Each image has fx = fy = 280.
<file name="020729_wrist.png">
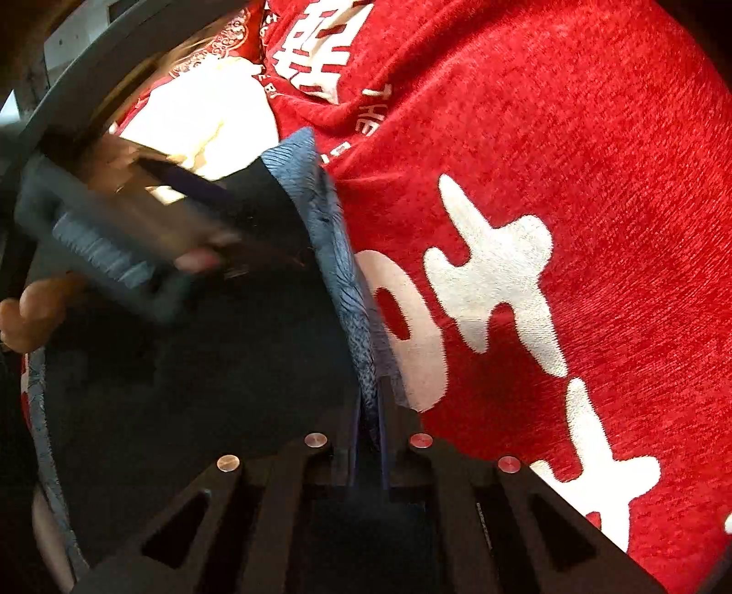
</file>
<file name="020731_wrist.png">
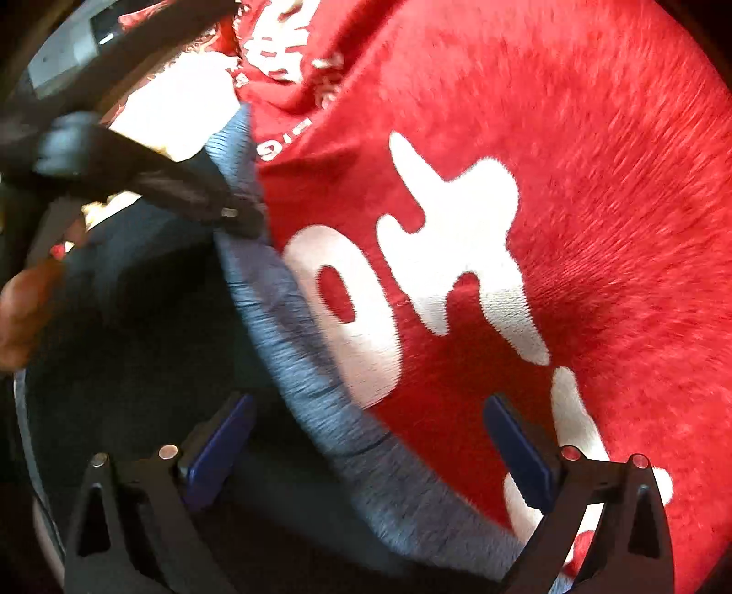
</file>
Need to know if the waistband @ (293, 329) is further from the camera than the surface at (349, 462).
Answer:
Yes
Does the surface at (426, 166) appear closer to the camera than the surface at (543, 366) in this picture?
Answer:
No
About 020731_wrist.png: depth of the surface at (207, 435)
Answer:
Estimated at 7.4 centimetres.
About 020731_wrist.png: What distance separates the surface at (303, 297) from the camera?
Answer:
About 15.6 centimetres from the camera.
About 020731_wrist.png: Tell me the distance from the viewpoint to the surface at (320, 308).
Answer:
The camera is 15.6 centimetres from the surface at (320, 308).
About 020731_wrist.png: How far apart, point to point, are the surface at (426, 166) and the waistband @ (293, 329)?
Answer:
Roughly 11.8 centimetres.
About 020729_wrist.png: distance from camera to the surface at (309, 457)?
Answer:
The surface at (309, 457) sits about 6.8 centimetres away.
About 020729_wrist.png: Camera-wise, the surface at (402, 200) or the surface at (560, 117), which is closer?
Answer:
The surface at (560, 117) is nearer.
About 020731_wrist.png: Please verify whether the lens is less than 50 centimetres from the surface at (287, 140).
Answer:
Yes
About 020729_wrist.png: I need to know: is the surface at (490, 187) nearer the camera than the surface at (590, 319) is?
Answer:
No
